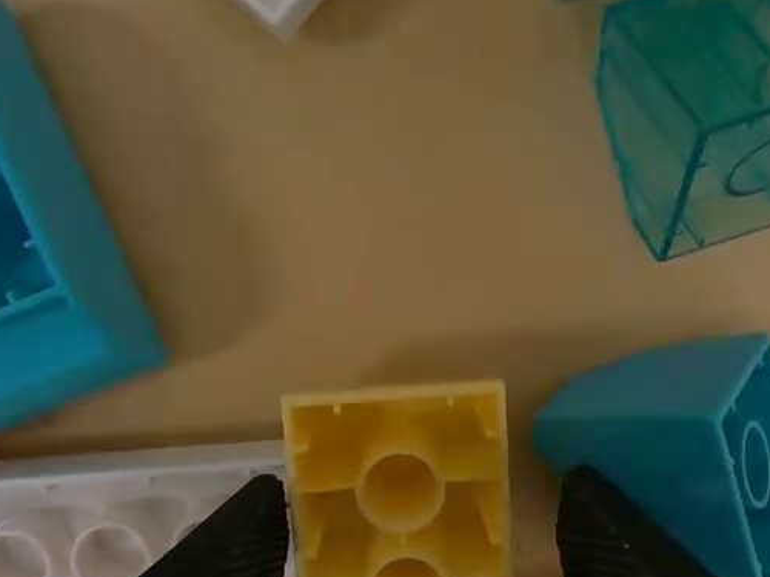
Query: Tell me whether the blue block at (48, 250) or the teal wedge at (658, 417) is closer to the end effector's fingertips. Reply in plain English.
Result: The teal wedge sits closer.
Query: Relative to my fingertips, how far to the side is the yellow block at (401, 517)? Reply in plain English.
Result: Should be 3 millimeters to the left.
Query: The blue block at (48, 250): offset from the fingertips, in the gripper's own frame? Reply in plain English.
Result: The TCP reaches the blue block at (48, 250) after a tool-frame translation of 52 millimeters to the left, 41 millimeters up and 6 millimeters forward.
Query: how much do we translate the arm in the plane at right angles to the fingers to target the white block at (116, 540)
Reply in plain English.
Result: That's 53 millimeters to the left and 11 millimeters down.
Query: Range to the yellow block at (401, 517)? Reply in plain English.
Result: Approximately 79 millimeters.
